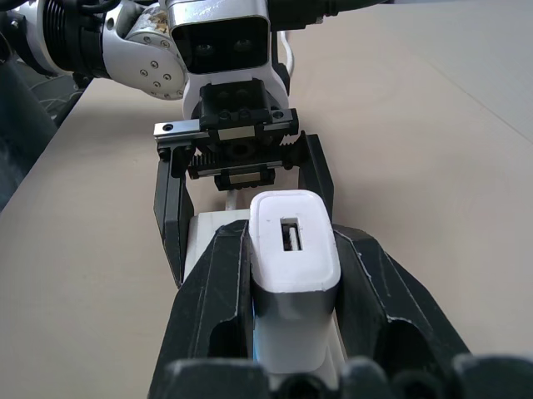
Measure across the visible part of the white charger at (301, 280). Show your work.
True span ≈ 2.0 cm
Edge pixels: (254, 283), (339, 279)
Span in pixels = √((339 − 254)² + (283 − 279)²) = 85 px
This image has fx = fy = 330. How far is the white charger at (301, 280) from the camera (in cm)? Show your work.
Distance from the camera = focal length × true span ÷ span in pixels = 330 × 2.0 ÷ 85 = 7.8 cm
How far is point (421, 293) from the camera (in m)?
0.064
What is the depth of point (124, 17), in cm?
22.7
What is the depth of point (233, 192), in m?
0.187
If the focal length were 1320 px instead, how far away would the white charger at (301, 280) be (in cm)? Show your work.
Distance from the camera = focal length × true span ÷ span in pixels = 1320 × 2.0 ÷ 85 = 31.1 cm
